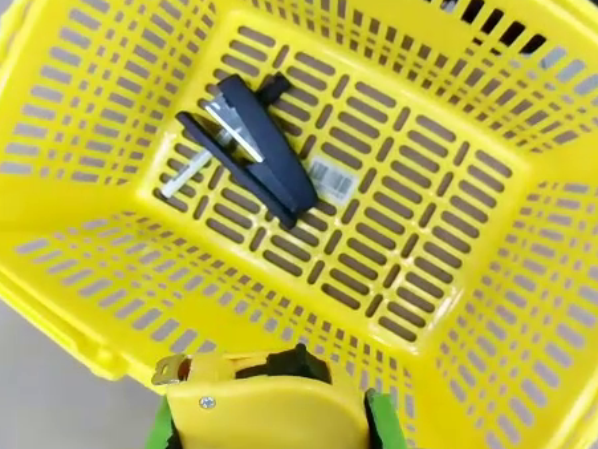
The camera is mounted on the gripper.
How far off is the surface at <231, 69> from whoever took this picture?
0.38 meters
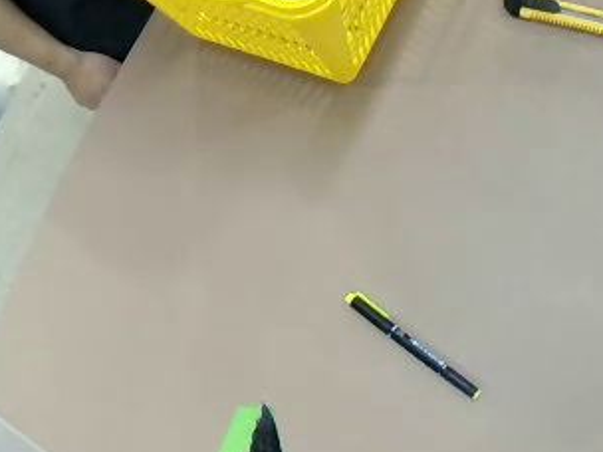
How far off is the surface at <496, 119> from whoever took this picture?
0.60 meters
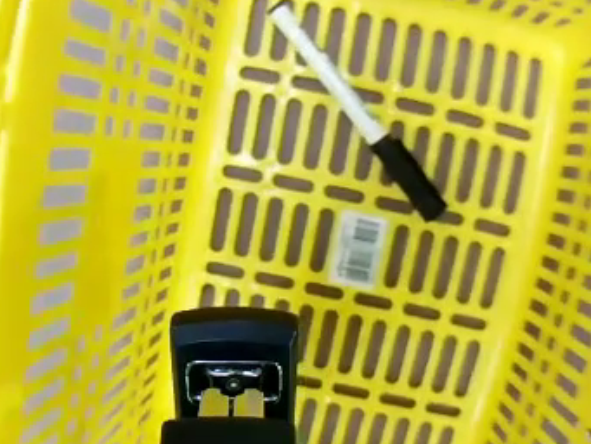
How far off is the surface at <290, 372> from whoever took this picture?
0.14 meters
